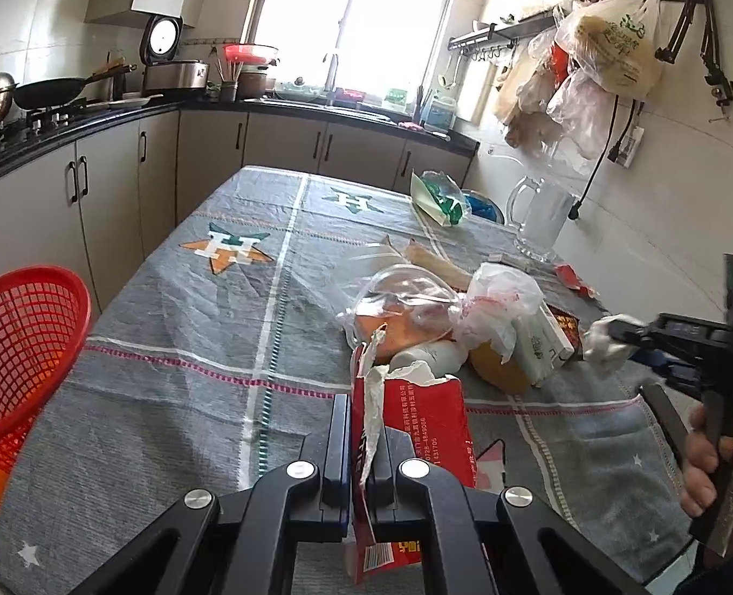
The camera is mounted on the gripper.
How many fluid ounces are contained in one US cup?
One US cup contains eight US fluid ounces.
Relative to the camera, is the green-and-white bag located at [440, 195] farther off than the grey tablecloth located at [187, 346]?
Yes
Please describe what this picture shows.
The picture shows a kitchen in which a dark gripper holds a torn red package over a cloth-covered table, with bags and other items on the table and cabinets behind it.
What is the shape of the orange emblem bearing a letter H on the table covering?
The emblem is shaped like a star.
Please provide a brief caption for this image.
Robotic gripper at a cluttered kitchen table
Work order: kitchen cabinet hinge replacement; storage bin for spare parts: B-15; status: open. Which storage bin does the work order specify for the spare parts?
Bin B-15
How far from the green-and-white bag located at [440, 195] is the white bag located at [505, 292]? Round it.
Approximately 44 centimeters
